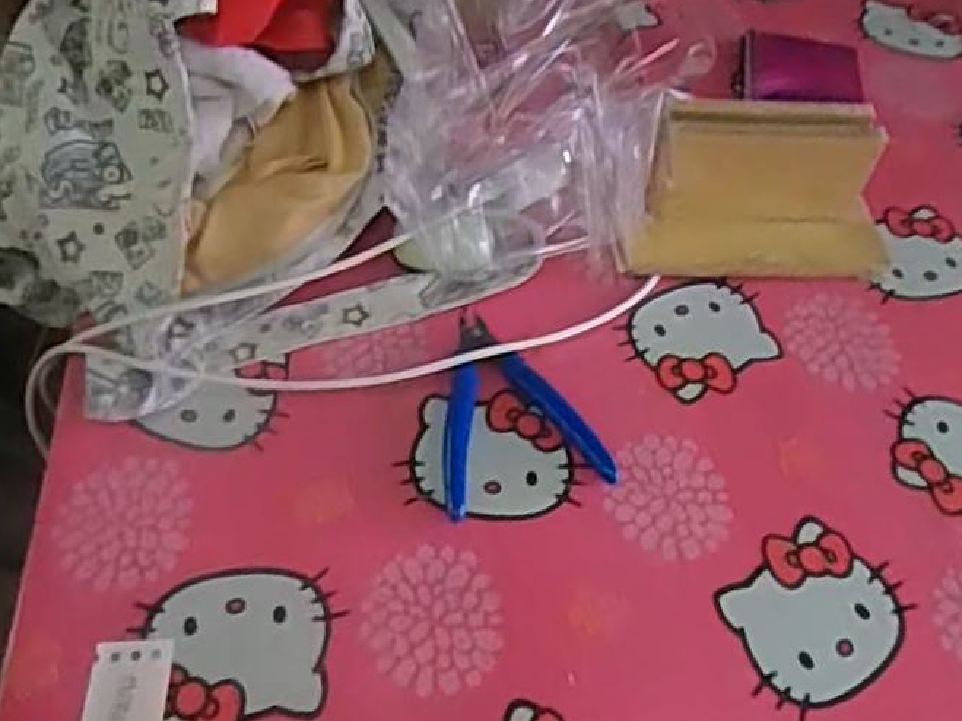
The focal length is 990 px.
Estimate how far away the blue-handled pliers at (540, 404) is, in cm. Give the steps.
Opposite edges: (463, 320), (463, 518)
Actual size across the line of sight ≈ 10.1 cm
Size in the image = 518 − 320 = 198 px
Depth = focal length × actual size ÷ size in the image = 990 × 10.1 ÷ 198 = 50.5 cm
